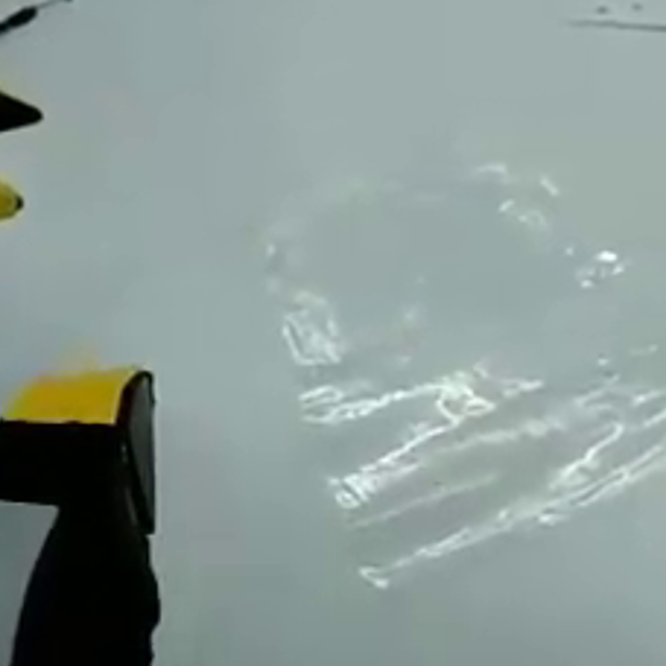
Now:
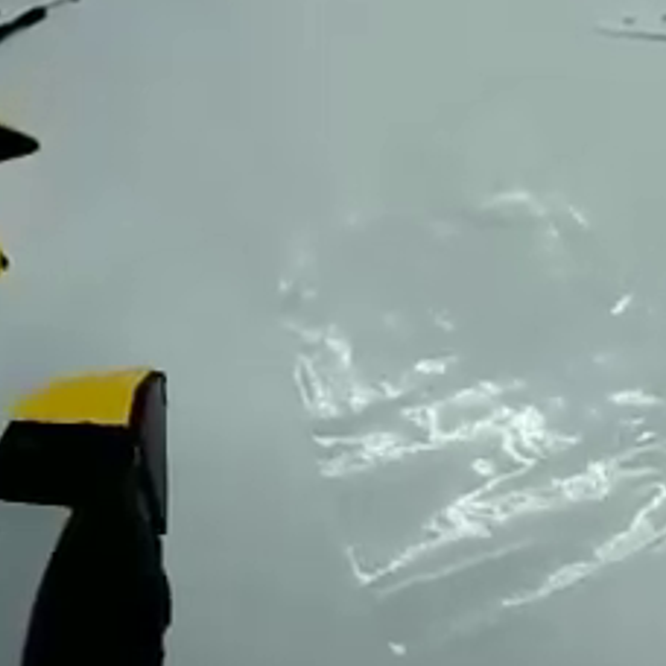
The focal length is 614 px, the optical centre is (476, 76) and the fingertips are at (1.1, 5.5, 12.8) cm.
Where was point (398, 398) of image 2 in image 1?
[380, 350]
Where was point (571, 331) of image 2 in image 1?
[546, 293]
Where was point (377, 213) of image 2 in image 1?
[361, 187]
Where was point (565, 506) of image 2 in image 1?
[533, 444]
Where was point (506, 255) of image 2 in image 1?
[484, 224]
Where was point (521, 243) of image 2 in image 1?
[498, 213]
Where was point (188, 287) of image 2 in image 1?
[179, 259]
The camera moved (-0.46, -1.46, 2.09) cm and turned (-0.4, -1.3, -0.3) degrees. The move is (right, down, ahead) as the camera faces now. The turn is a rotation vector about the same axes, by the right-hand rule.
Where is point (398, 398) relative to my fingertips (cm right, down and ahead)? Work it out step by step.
Same point in image 1: (380, 350)
Lens distortion: too large to triangulate
Depth by eye ≈ 23.6 cm
Right of the camera ≈ -3.3 cm
Down from the camera ≈ 13.8 cm
From the fingertips = (right, down, depth) - fingertips = (-3.3, 13.8, 23.6) - (1.1, 5.5, 12.8) = (-4.4, 8.3, 10.8) cm
If I closed now, would that point be between the fingertips? no
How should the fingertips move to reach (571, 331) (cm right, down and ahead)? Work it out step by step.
Same point in image 1: (546, 293)
Lens distortion: too large to triangulate
Depth by eye ≈ 25.8 cm
Right of the camera ≈ 4.3 cm
Down from the camera ≈ 11.5 cm
From the fingertips = (right, down, depth) - fingertips = (4.3, 11.5, 25.8) - (1.1, 5.5, 12.8) = (3.2, 6.0, 13.0) cm
If I closed now, would that point be between the fingertips? no
